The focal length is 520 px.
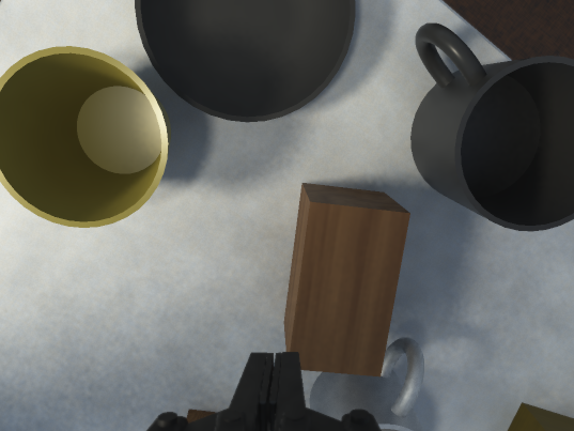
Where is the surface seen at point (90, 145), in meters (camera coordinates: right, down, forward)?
(-0.120, -0.042, 0.320)

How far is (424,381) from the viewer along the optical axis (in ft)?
1.209

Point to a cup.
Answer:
[76,136]

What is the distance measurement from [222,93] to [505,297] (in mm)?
234

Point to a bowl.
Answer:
[246,37]

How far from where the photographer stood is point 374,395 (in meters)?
0.314

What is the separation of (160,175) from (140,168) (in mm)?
81

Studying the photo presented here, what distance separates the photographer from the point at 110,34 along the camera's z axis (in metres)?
0.310

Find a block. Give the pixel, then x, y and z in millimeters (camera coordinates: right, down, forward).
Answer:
[343, 278], at (31, 35, 281)

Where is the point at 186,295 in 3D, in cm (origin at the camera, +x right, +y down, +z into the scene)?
(-6.7, 5.4, 34.7)

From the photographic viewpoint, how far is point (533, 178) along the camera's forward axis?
320 millimetres

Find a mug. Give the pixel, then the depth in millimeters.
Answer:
[385,408], 302 millimeters

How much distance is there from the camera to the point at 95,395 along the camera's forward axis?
361mm

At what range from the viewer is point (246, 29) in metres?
0.308

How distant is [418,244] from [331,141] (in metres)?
0.091

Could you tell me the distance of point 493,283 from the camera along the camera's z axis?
354mm

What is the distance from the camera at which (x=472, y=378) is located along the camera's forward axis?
36.9 centimetres
